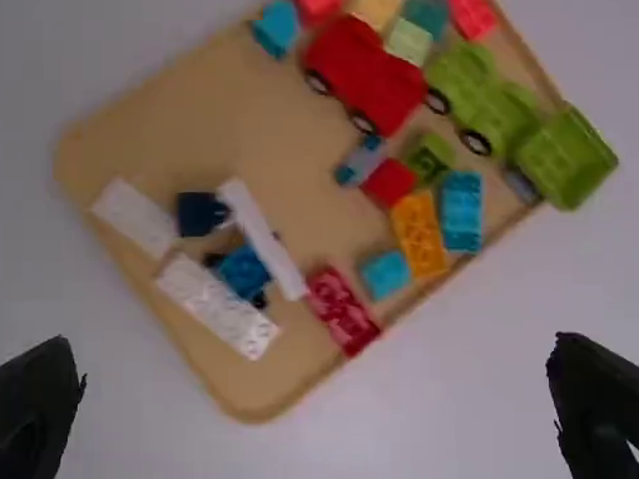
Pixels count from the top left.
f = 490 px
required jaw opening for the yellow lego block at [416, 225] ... 3 cm
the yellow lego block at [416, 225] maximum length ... 7 cm
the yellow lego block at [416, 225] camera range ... 38 cm
